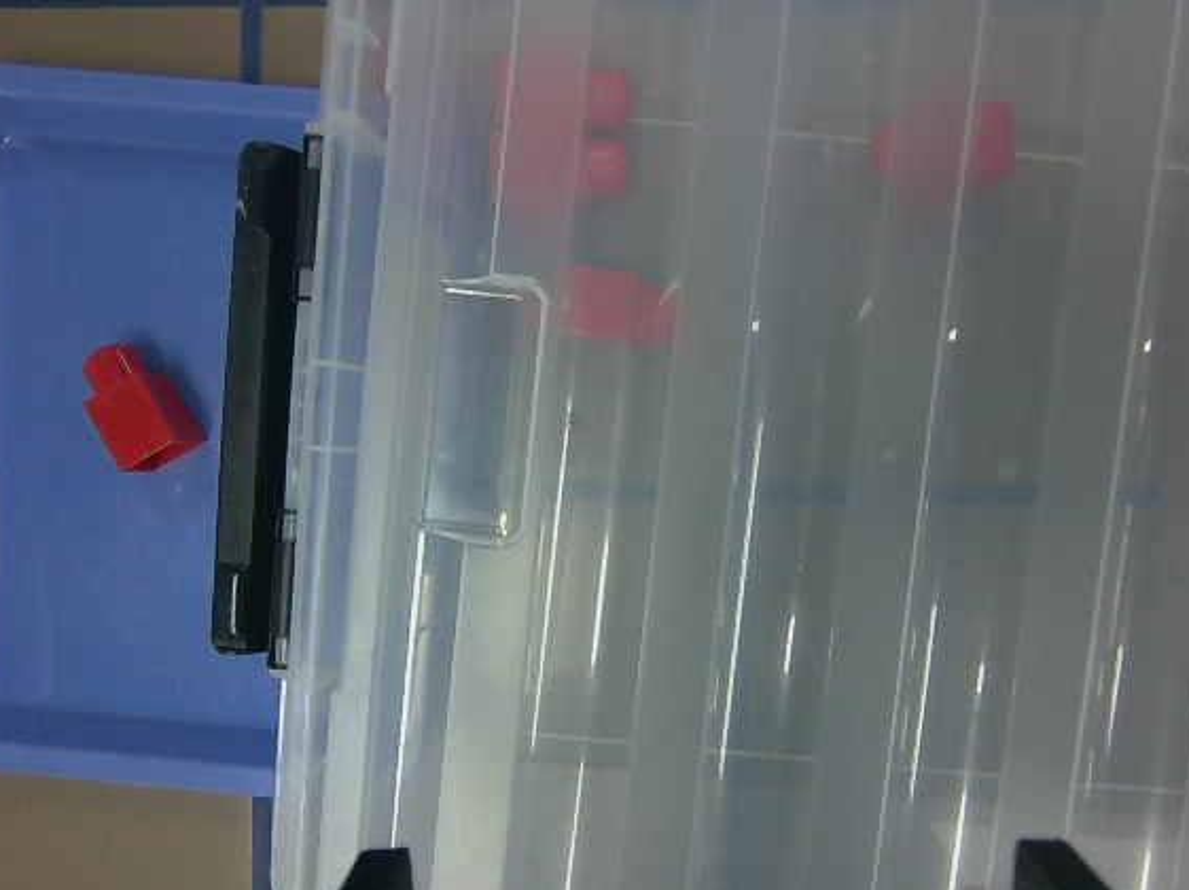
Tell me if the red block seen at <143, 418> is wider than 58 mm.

No.

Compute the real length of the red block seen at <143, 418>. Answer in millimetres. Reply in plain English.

I'd put the red block seen at <143, 418> at 60 mm.

